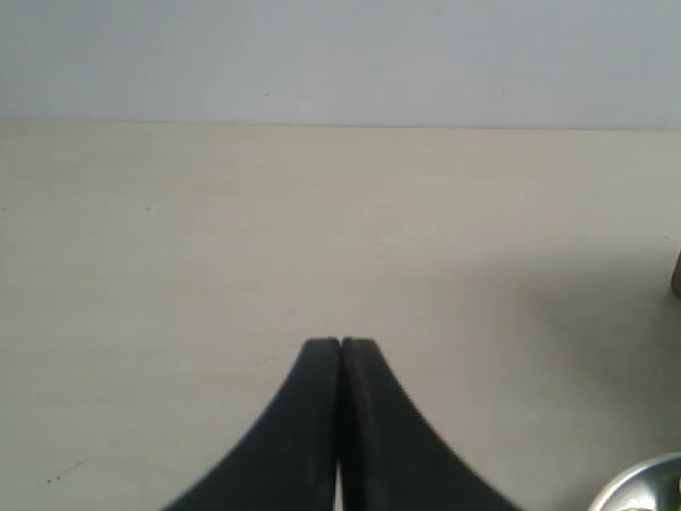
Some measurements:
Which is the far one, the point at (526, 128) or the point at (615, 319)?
the point at (526, 128)

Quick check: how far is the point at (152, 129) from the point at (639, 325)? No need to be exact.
48cm

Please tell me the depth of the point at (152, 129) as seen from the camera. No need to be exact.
65cm

